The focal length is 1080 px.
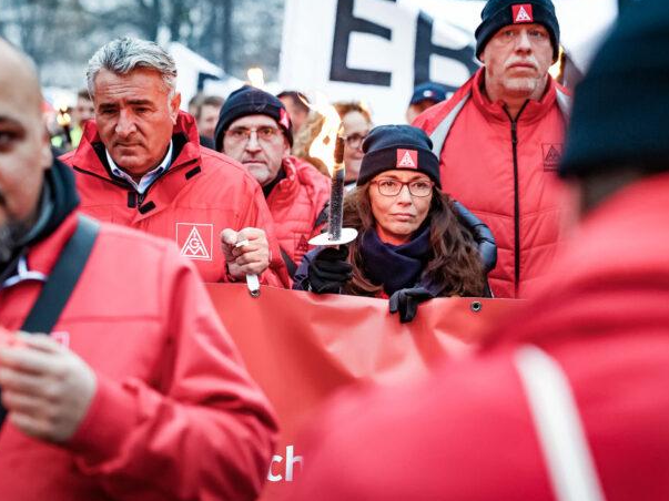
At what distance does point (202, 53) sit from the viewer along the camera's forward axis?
28721 mm

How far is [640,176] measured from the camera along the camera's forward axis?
116cm

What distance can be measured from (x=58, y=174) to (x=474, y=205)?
311cm

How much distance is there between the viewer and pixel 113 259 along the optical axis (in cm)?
254

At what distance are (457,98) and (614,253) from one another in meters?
4.90

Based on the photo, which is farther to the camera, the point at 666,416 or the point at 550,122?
the point at 550,122

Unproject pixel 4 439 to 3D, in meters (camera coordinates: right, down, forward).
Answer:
(-0.69, 0.40, 2.29)

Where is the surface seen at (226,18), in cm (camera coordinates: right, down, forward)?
(-225, -486, 2257)

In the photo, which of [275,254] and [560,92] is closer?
[275,254]

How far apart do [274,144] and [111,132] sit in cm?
149

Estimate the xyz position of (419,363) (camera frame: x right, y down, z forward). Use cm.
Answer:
(36, 47, 452)

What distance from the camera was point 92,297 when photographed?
2463 mm

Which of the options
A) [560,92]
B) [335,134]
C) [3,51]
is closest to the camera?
[3,51]

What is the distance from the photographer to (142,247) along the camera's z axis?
2.60m

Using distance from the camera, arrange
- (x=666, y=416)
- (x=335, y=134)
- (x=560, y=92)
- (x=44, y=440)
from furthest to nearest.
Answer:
(x=560, y=92) → (x=335, y=134) → (x=44, y=440) → (x=666, y=416)

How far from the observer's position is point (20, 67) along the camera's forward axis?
2.53 metres

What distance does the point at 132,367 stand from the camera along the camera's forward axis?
243 cm

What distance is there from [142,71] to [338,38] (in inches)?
130

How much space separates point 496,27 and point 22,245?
385cm

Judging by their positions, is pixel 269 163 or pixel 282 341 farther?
pixel 269 163

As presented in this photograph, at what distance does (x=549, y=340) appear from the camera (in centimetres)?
109

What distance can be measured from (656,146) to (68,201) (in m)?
1.73

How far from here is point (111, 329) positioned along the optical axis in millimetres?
2439
